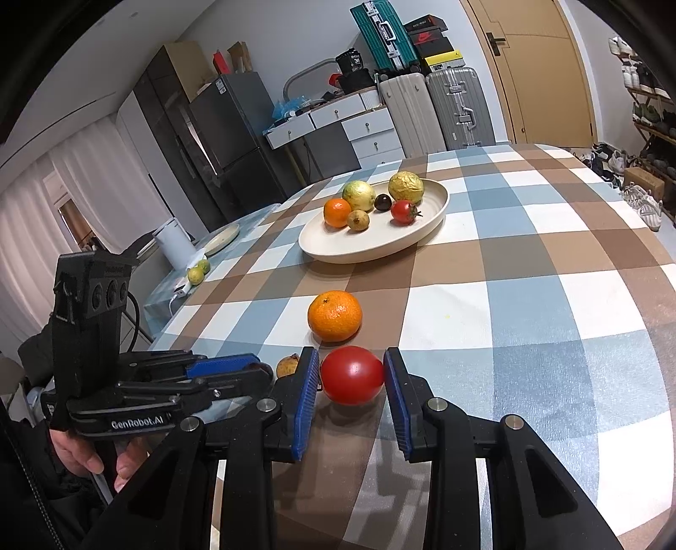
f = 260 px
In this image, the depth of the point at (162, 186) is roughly 2445 millimetres.
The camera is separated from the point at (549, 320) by 140 millimetres.
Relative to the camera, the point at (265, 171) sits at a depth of 1960 millimetres.
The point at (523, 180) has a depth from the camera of 295 millimetres.
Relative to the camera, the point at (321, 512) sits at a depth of 106 millimetres.
